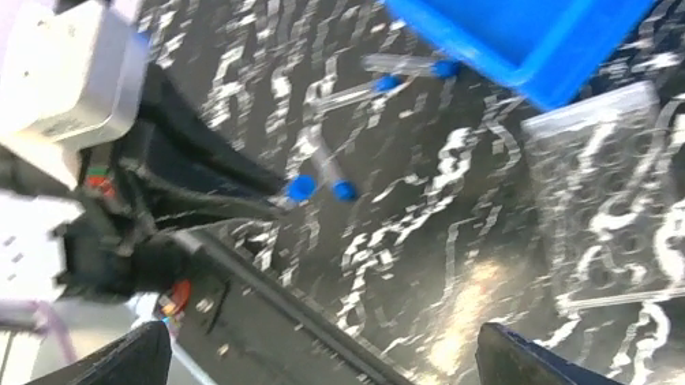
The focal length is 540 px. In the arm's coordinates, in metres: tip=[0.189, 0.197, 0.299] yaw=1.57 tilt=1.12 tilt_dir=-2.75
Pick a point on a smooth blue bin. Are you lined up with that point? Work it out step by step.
Smooth blue bin: at (530, 2)
Going straight down, the gripper lands at: (581, 319)
Gap right in the image ≈ -0.017 m
Gap up in the image ≈ 0.236 m
Image right, in the arm's axes = (cos(yaw), sin(yaw)) = (cos(1.57), sin(1.57)) = (0.001, 1.000)
Image up, in the arm's axes = (-sin(yaw), cos(yaw)) = (-1.000, 0.001)
Move = gap right × image right + gap up × image up = -0.017 × (0.001, 1.000) + 0.236 × (-1.000, 0.001) = (-0.236, -0.017) m
New position = tip + move = (0.189, 0.197) + (-0.236, -0.017) = (-0.047, 0.180) m
Length of the move = √((-0.236)² + (-0.017)²) = 0.237 m
Lined up (within 0.02 m)? 0.237 ≥ 0.02, so no
